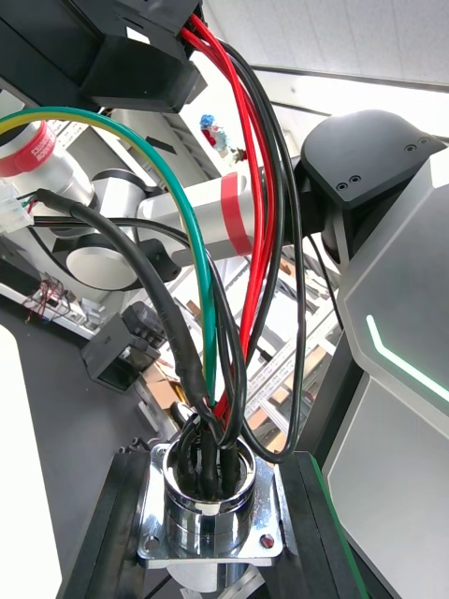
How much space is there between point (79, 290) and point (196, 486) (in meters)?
3.228

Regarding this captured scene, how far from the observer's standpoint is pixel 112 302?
3281mm

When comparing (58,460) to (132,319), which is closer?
(58,460)

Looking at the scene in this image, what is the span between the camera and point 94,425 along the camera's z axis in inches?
87.10

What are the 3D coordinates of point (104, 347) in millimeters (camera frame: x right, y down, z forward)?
(-896, 380, 2807)

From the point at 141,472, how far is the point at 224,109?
10.770 ft

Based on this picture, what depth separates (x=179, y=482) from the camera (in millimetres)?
96

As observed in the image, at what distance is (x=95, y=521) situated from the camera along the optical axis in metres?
0.085

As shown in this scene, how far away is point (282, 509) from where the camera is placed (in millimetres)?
93

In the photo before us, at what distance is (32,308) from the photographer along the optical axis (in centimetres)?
269.4

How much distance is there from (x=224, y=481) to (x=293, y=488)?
0.060 ft

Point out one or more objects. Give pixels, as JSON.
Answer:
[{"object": "limp wires", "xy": [255, 235]}]

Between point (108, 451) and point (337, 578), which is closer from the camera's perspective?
point (337, 578)

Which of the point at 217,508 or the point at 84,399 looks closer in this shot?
the point at 217,508

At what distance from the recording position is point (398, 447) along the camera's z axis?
0.204 metres

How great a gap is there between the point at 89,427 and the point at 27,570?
1.855 metres

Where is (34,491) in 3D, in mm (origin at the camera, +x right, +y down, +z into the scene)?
(-283, 294, 549)

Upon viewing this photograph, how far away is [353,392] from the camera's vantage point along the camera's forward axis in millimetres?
243
